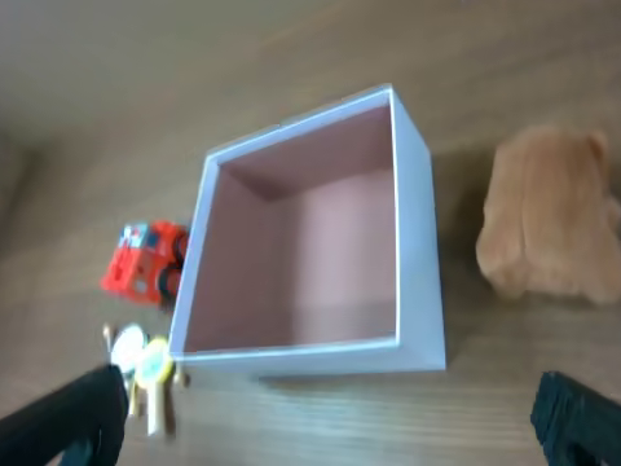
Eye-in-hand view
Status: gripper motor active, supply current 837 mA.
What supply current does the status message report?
837 mA
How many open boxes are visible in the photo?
There is one open box.
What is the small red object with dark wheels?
A toy vehicle
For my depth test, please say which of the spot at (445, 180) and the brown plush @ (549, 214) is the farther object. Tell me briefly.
Probably the spot at (445, 180).
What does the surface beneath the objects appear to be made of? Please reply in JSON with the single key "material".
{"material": "wood"}
